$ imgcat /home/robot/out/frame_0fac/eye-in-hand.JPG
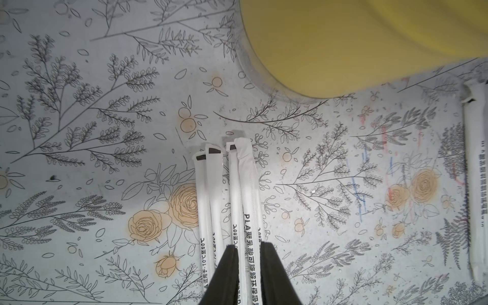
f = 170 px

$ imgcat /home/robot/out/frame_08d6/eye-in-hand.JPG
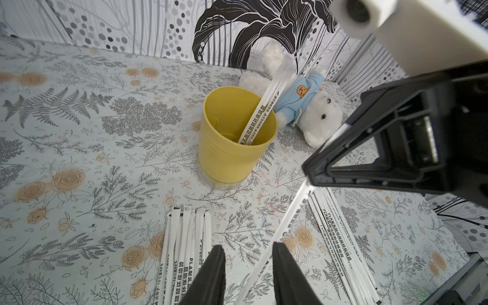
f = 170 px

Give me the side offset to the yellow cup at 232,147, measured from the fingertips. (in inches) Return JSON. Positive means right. {"right_in": -0.7}
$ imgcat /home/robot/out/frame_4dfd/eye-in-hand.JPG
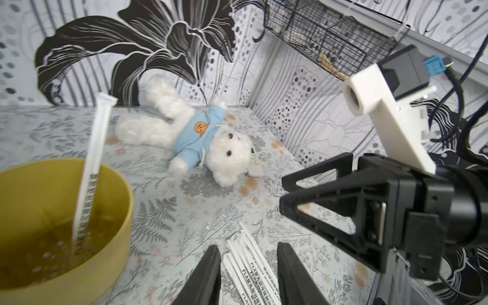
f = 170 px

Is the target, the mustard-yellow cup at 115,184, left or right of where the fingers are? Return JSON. {"answer": "left"}
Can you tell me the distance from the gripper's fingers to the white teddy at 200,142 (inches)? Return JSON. {"answer_in": 13.2}
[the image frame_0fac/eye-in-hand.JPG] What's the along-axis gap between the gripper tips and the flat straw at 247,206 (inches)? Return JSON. {"answer_in": 2.3}
